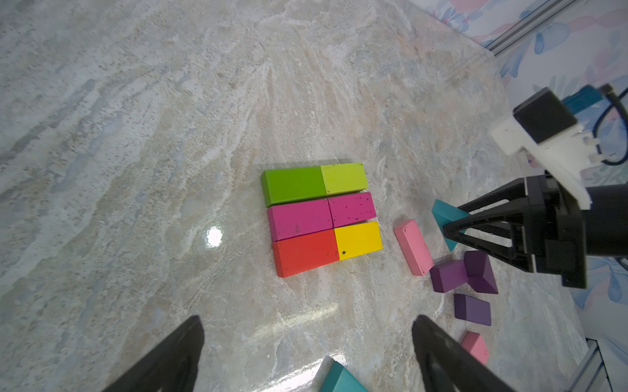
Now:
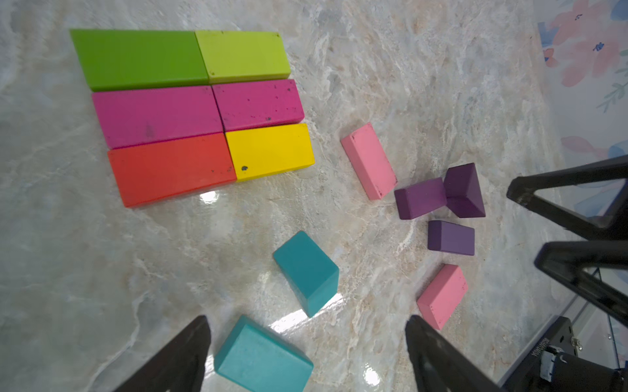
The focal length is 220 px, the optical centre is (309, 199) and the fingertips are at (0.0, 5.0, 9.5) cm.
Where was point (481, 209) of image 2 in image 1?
[494, 287]
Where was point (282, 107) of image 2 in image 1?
[364, 211]
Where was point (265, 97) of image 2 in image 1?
[355, 205]
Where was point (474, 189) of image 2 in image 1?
[487, 270]
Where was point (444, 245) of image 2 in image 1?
[468, 315]
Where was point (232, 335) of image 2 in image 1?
[331, 376]
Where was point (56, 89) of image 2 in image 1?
[247, 200]
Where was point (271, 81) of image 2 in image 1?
[358, 194]
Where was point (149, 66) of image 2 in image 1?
[299, 189]
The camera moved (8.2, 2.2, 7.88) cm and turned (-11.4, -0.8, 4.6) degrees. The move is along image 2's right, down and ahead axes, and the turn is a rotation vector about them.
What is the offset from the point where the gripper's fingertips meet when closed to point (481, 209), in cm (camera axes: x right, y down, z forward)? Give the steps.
Match in image 1: (494, 287)
Lens distortion: small, but non-square pixels can throw off triangulation
Depth ≈ 23.4 cm
Right of the camera = (x − centre x) × depth ÷ focal length = (481 − 309) × 23.4 ÷ 220 = 18.3 cm
Down from the camera = (y − centre y) × depth ÷ focal length = (209 − 199) × 23.4 ÷ 220 = 1.1 cm
Offset = (right, down, depth) − fingertips = (18.3, 1.1, 23.4) − (0.0, 5.0, 9.5) = (18.3, -3.9, 13.9) cm
Between the fingers? no
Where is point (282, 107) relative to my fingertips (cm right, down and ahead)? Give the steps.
Match in image 1: (364, 211)
Lens distortion: small
Without the rotation = (364, 211) rotated by (11.4, 0.8, -4.6) degrees = (367, 162)
Shift in x = 367 − 282 = 85 px
Pixels from centre = 367 − 309 = 58 px
Depth = (focal length × move right − pixels from centre × move ahead) ÷ shift = (220 × 8.2 − 58 × 7.88) ÷ 85 = (1804 − 457.04) ÷ 85 = 1346.96 ÷ 85 = 15.8 cm
Right of the camera ≈ -1.9 cm
Down from the camera ≈ -6.2 cm
Offset = (right, down, depth) − fingertips = (-1.9, -6.2, 15.8) − (0.0, 5.0, 9.5) = (-1.9, -11.2, 6.3) cm
Between the fingers? no
